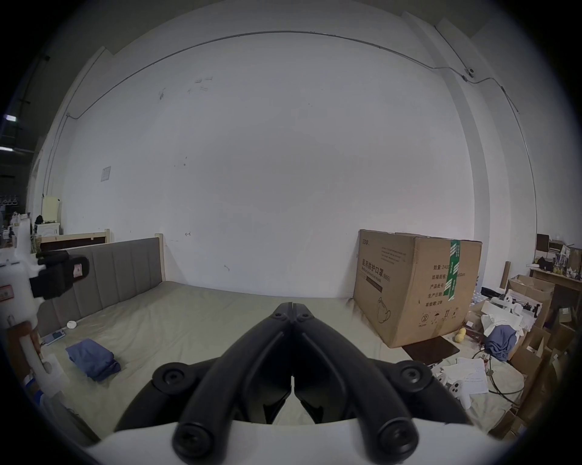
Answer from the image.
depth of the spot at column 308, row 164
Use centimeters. 113.1cm
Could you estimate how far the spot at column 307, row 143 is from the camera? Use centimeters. 112.1cm
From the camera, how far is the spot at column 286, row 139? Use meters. 1.124m
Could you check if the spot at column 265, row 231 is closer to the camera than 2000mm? yes
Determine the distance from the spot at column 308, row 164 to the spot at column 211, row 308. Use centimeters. 111.0cm
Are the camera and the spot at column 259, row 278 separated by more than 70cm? yes
